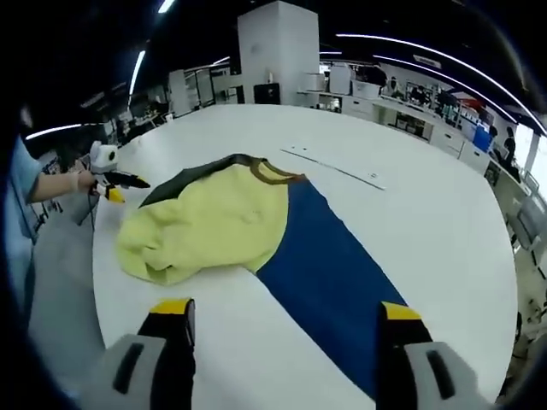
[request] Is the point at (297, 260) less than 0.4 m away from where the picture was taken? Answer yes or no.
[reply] yes
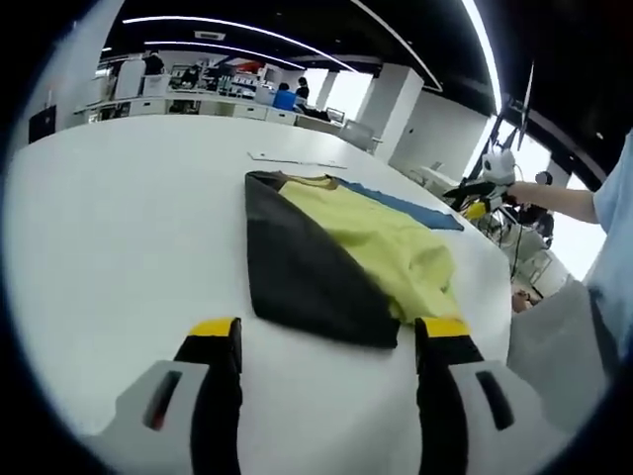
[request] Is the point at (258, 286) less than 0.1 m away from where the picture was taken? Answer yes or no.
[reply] no
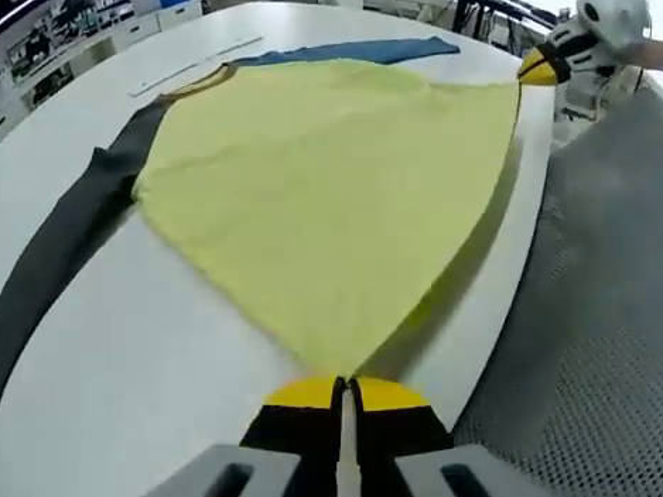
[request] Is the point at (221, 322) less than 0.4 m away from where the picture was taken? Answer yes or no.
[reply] yes
